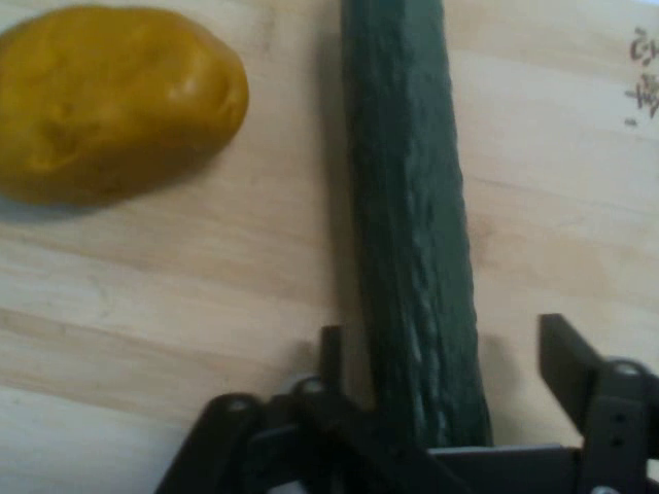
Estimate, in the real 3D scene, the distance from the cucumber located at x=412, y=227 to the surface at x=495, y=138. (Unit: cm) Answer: 8.5 centimeters
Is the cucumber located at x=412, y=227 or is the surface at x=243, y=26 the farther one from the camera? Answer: the surface at x=243, y=26
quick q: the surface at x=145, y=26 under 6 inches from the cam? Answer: no
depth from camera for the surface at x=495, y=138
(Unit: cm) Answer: 24.7 centimeters
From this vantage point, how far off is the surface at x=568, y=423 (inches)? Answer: 8.4 inches
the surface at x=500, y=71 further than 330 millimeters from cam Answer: no
